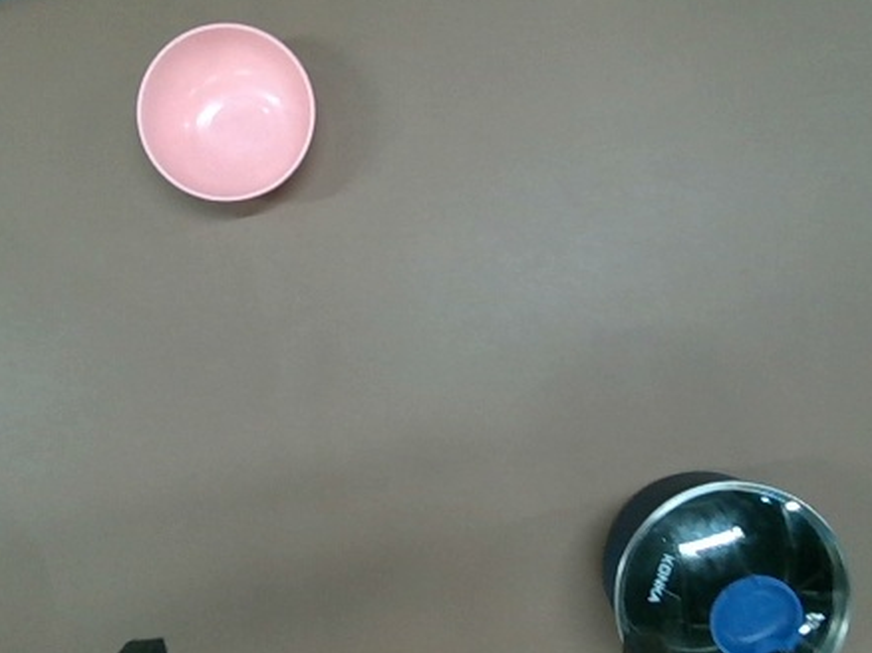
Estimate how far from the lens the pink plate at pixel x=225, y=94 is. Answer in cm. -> Roughly 61.8 cm.
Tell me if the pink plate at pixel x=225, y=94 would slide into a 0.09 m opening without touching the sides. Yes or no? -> No.
